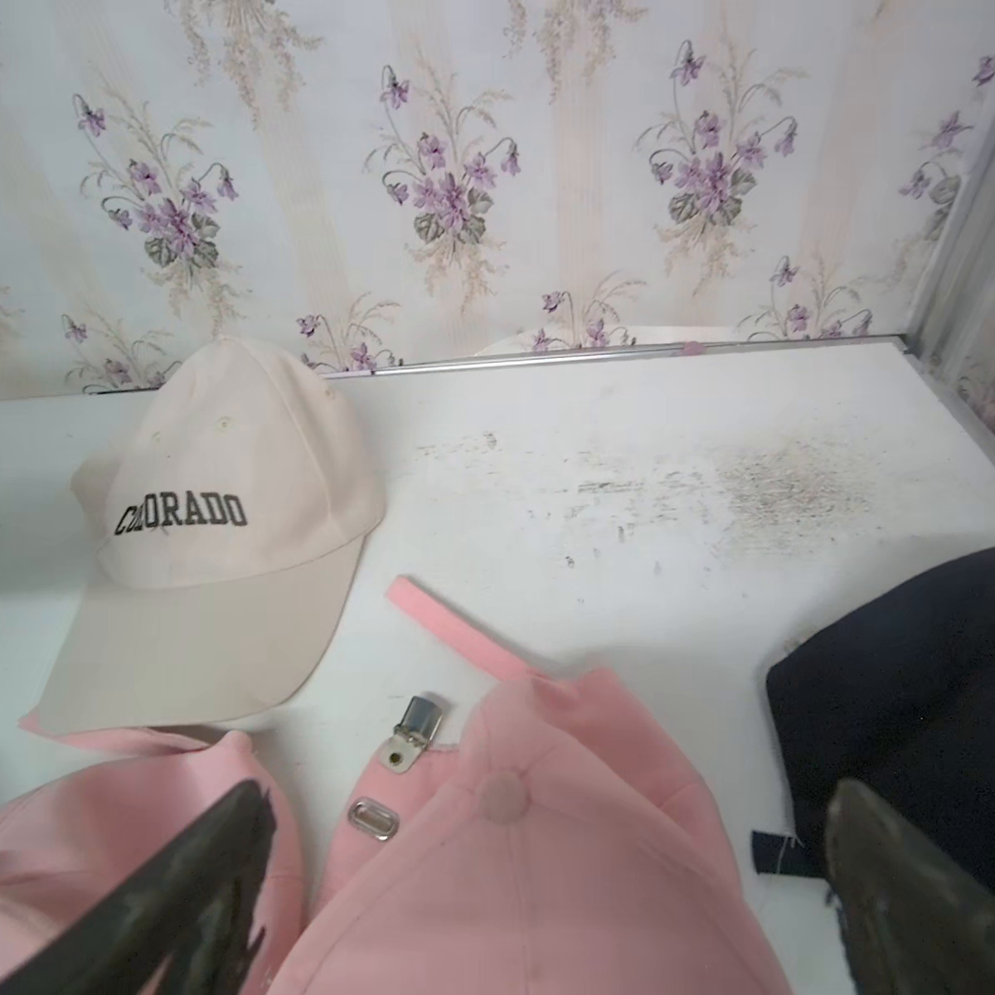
Is the pink strap at (x=452, y=633) to the gripper's left or to its right?
left
Looking down the gripper's axis, how far ahead of the tips is the metal clip at (x=419, y=722), in centimetres?
14.3
Report the distance the pink strap at (x=452, y=633) lies ahead of the fingertips along the gripper's heading. (in centimetres)
19.0
Which way is the metal clip at (x=419, y=722), left or right of the gripper jaws?
left
